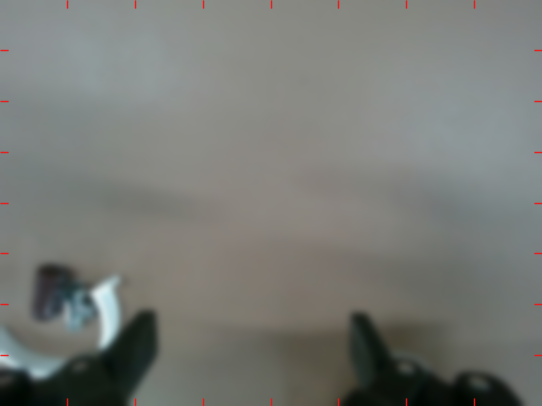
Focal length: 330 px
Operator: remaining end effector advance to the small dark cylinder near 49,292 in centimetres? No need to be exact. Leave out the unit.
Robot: 20
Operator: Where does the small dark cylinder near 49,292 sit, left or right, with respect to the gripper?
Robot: left
